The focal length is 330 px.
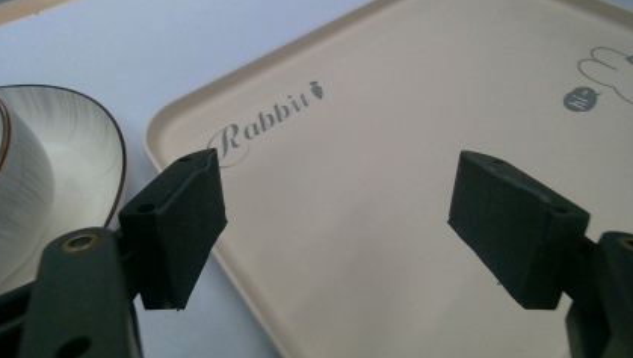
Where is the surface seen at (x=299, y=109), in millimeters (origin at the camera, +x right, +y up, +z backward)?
(-12, 50, -238)

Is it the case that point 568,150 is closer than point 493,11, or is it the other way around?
point 568,150

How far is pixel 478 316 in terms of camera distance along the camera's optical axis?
0.528ft

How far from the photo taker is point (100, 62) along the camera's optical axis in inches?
10.89

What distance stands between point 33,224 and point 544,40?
1.227 ft

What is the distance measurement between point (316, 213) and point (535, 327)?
0.123 meters

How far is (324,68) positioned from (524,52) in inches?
6.57

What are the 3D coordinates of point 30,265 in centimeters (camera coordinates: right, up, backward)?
(-13.4, -4.1, -15.3)

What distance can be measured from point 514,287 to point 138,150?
0.746ft

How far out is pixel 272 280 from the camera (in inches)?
6.75

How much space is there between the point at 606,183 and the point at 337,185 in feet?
0.540

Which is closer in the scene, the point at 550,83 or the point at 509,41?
the point at 550,83

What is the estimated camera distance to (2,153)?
0.428 feet

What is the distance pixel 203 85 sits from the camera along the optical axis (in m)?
0.238

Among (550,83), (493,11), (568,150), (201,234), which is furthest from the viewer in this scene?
(493,11)

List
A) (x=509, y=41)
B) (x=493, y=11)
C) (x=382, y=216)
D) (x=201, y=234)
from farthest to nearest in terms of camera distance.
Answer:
1. (x=493, y=11)
2. (x=509, y=41)
3. (x=382, y=216)
4. (x=201, y=234)

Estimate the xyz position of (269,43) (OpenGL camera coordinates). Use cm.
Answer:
(-4.1, 12.0, -28.8)

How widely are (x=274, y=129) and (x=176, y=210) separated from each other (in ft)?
0.509

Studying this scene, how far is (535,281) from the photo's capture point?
77mm

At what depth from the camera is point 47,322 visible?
51 mm

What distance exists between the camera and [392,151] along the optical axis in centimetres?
21.6

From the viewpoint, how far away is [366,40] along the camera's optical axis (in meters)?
0.281

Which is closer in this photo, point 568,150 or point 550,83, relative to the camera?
point 568,150
